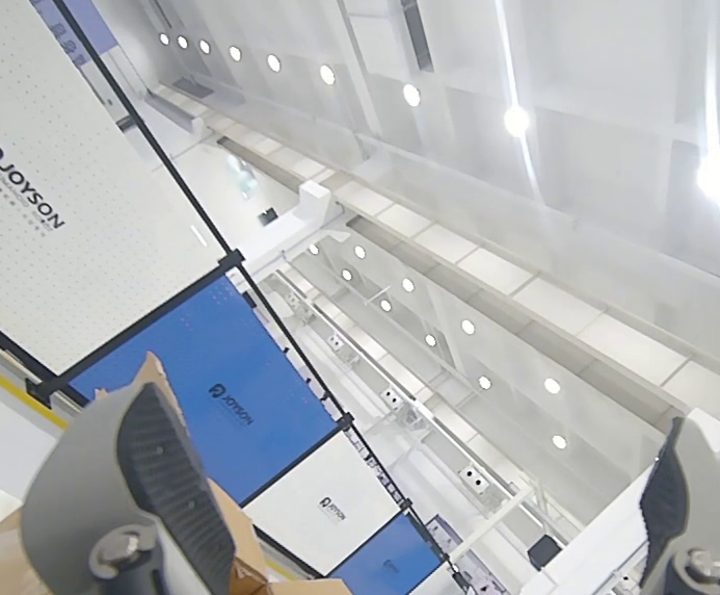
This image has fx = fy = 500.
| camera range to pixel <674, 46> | 16 feet |
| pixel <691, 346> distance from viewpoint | 22 feet |
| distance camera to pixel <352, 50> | 29 feet |
